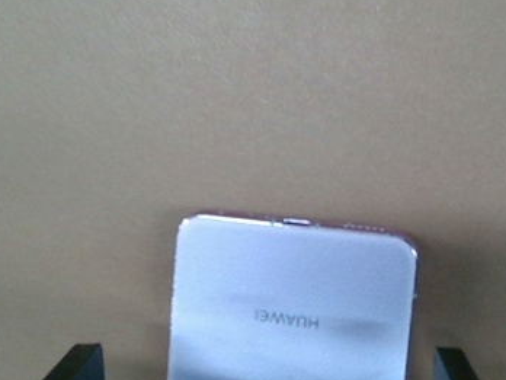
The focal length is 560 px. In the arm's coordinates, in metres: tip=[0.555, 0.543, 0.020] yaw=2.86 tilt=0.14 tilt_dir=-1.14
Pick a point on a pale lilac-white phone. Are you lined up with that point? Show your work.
Pale lilac-white phone: at (288, 364)
Where the gripper would land: (276, 353)
Offset right in the picture ≈ 0.003 m
Offset up in the picture ≈ -0.003 m
Picture right, in the arm's axes = (cos(yaw), sin(yaw)) = (cos(2.86), sin(2.86)) = (-0.961, 0.278)
Picture up, in the arm's axes = (-sin(yaw), cos(yaw)) = (-0.278, -0.961)
Move = offset right × picture right + offset up × picture up = 0.003 × (-0.961, 0.278) + (-0.003) × (-0.278, -0.961) = (-0.002, 0.004) m
Target = tip + move = (0.555, 0.543) + (-0.002, 0.004) = (0.553, 0.547) m
Distance to move = √((-0.002)² + 0.004²) = 0.004 m
Lined up (within 0.02 m)? 0.004 < 0.02, so yes
